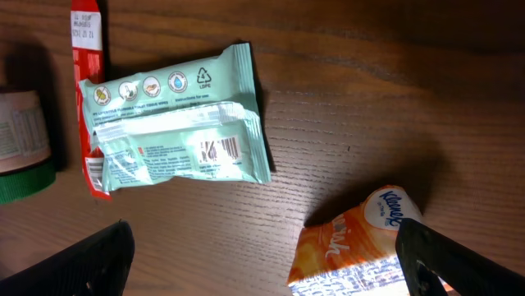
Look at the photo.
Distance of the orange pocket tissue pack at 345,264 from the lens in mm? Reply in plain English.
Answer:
The orange pocket tissue pack at 345,264 is at a depth of 124 mm.
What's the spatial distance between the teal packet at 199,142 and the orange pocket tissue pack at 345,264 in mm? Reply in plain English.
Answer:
The teal packet at 199,142 and the orange pocket tissue pack at 345,264 are 107 mm apart.
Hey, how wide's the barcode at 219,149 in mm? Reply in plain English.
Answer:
A gripper closing on the barcode at 219,149 needs an opening of about 13 mm.
